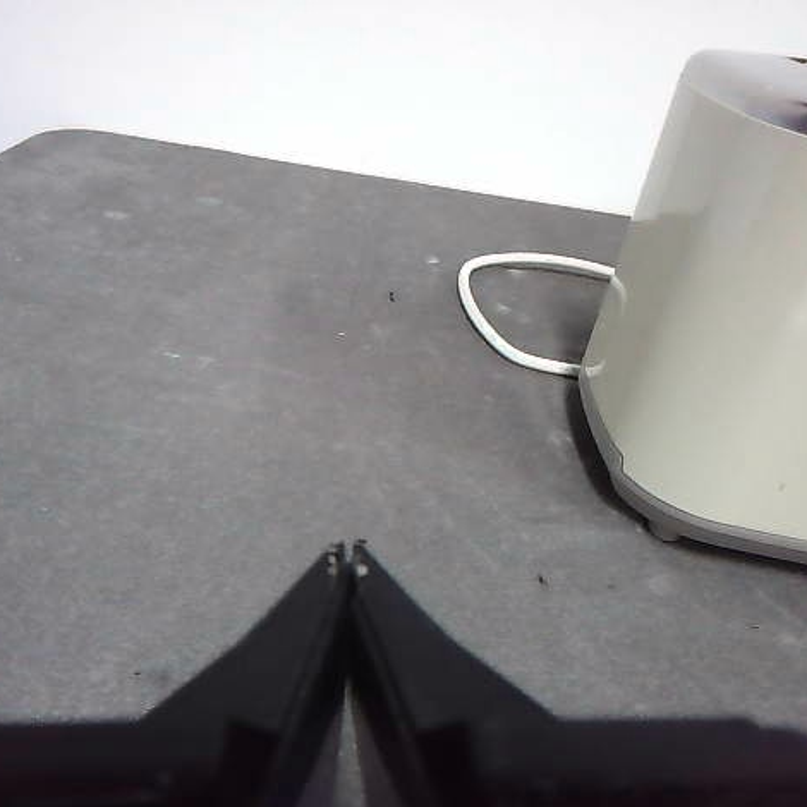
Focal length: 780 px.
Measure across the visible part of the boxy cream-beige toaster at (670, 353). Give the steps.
Actual span: about 18.2 cm
Endpoints: (670, 110), (670, 538)
Span in the image = 538 - 110 = 428 px
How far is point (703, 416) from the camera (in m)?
0.302
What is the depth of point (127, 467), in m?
0.330
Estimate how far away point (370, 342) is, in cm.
45.7
